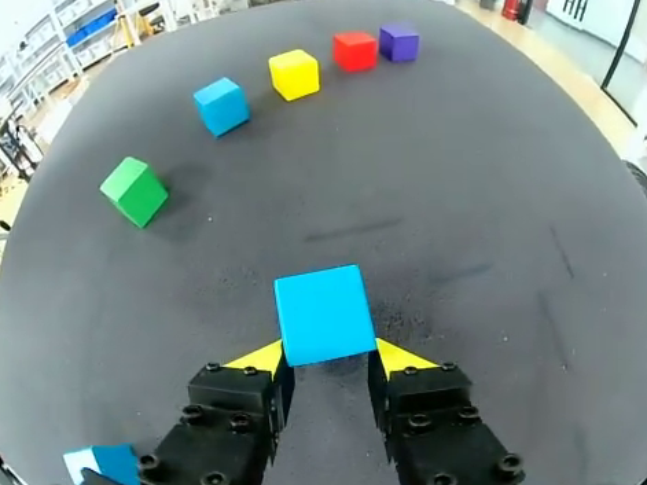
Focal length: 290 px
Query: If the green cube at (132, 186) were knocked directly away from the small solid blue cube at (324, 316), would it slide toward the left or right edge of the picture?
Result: left
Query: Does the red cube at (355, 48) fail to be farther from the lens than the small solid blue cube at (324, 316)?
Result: no
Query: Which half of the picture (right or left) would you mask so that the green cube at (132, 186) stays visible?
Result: right
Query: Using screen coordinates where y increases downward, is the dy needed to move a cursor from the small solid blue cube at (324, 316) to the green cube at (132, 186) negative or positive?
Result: negative
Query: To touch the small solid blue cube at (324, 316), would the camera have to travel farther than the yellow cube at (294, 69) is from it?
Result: no
